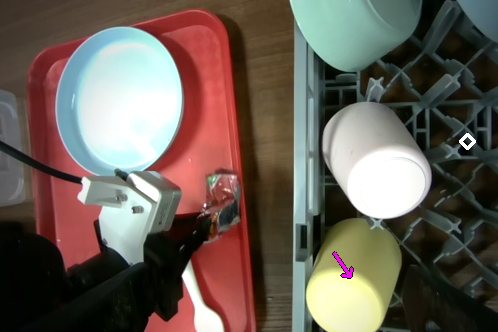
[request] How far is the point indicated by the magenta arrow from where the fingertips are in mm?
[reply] 133 mm
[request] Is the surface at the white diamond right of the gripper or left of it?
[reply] right
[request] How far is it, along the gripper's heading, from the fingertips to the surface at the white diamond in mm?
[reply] 194 mm
